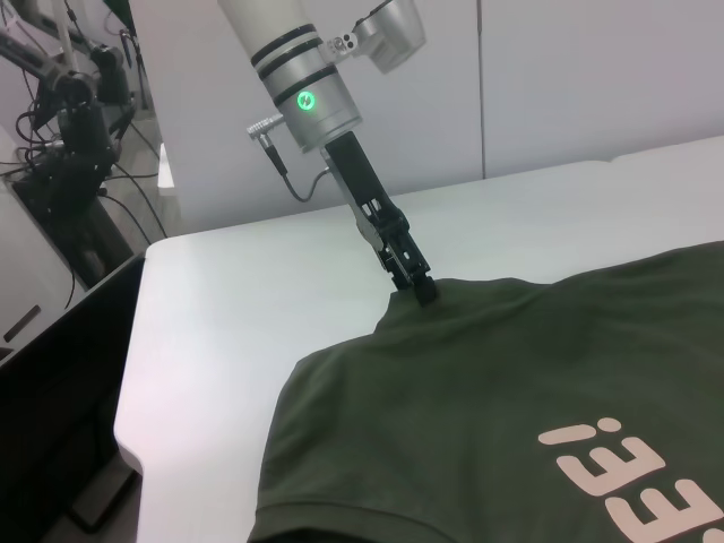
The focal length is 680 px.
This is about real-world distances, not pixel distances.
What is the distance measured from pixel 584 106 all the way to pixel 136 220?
147.1 cm

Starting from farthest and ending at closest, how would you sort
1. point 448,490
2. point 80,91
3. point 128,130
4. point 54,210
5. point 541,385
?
point 128,130, point 54,210, point 80,91, point 541,385, point 448,490

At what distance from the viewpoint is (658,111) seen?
93.6 cm

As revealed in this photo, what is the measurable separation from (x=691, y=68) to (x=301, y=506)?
811 mm

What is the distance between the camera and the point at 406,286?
23.94 inches

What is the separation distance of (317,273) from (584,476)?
1.241 ft

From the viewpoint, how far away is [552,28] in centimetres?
85.9

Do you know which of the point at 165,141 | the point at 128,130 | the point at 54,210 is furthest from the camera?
the point at 128,130

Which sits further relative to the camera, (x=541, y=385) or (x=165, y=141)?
(x=165, y=141)

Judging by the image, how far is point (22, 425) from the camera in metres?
0.655

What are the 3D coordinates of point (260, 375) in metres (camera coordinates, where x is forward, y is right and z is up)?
(0.549, -0.086, -0.081)

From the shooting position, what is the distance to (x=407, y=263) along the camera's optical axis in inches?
22.88

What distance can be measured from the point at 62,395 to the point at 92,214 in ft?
4.055

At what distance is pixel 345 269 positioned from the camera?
27.90 inches

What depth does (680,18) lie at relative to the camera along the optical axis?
34.92 inches

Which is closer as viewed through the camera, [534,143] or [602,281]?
[602,281]

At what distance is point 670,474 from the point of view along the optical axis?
0.393 meters

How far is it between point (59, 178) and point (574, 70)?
1301 millimetres

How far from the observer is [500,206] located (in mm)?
815

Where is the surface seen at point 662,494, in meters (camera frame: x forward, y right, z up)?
(0.380, 0.161, -0.122)

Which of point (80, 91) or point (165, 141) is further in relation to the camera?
point (80, 91)

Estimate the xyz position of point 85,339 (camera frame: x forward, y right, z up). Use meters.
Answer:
(0.727, -0.298, -0.070)

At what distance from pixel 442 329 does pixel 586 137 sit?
49.9 cm
